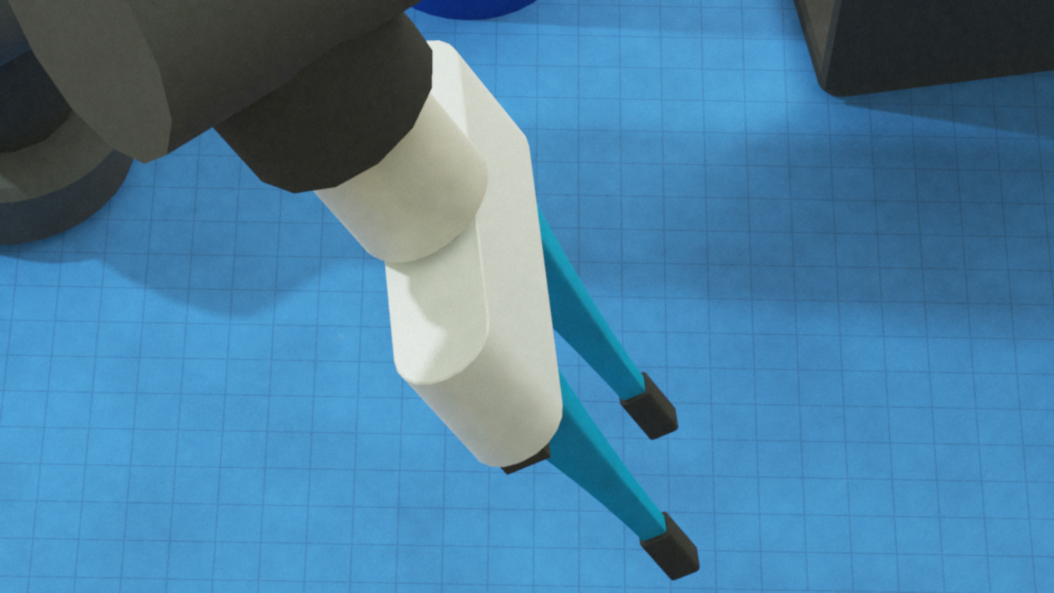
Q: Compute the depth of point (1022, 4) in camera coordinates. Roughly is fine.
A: 1.6 m
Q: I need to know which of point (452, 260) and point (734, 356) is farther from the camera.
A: Point (734, 356)
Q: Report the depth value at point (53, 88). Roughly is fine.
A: 1.6 m
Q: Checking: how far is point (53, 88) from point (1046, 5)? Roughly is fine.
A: 0.4 m
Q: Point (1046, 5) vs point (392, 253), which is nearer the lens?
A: Point (392, 253)
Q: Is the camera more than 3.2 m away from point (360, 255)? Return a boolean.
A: False
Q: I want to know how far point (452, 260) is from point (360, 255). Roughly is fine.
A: 0.4 m
